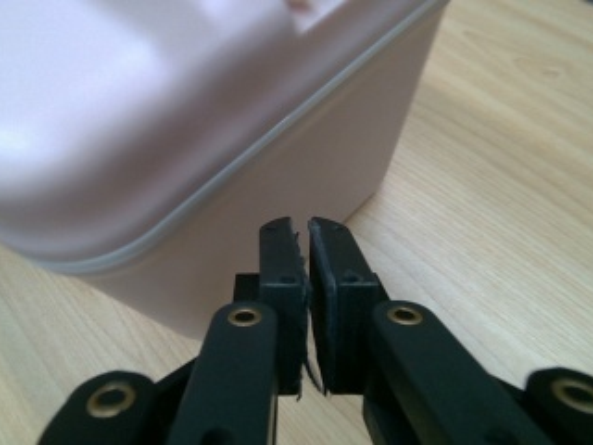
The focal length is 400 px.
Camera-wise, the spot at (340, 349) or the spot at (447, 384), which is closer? The spot at (447, 384)
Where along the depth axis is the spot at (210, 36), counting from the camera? 7.8 cm
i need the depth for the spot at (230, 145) 9.0 cm
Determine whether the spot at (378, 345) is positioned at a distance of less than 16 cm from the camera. Yes
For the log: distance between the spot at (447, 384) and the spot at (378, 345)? 1.4 cm
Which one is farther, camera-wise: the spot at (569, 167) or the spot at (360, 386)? The spot at (569, 167)
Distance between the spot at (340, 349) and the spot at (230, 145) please 4.9 cm
